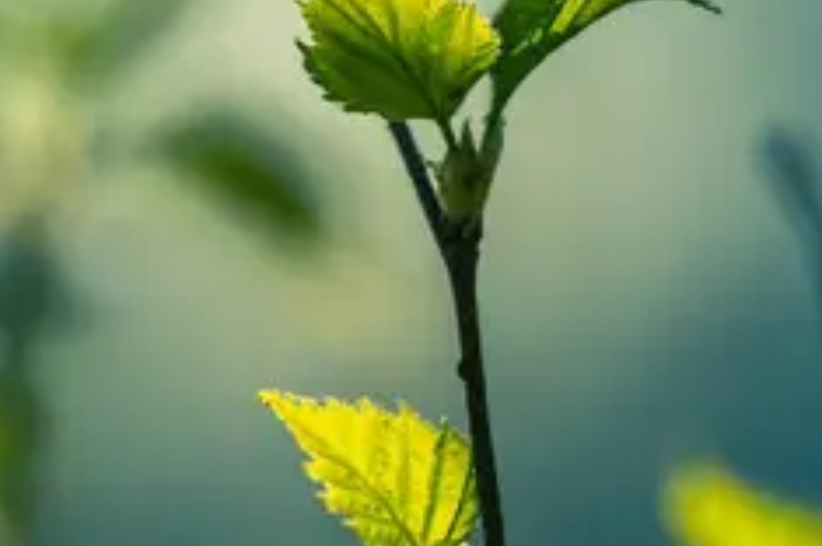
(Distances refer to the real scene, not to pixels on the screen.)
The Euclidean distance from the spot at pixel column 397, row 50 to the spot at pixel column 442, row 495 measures 0.03 m.
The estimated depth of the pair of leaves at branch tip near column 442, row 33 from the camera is 0.28 m.
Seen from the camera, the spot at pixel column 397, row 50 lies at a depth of 0.28 m.
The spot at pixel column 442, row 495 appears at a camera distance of 0.28 m.
